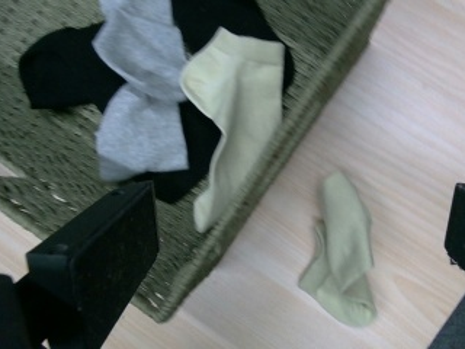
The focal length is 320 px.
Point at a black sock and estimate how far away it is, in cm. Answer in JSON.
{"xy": [67, 77], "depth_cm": 29.0}
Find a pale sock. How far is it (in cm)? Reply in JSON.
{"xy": [333, 279], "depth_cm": 28.7}
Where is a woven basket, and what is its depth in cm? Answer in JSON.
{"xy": [39, 141], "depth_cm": 31.0}
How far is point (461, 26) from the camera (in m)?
0.275
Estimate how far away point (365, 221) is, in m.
0.282
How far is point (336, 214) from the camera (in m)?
0.284
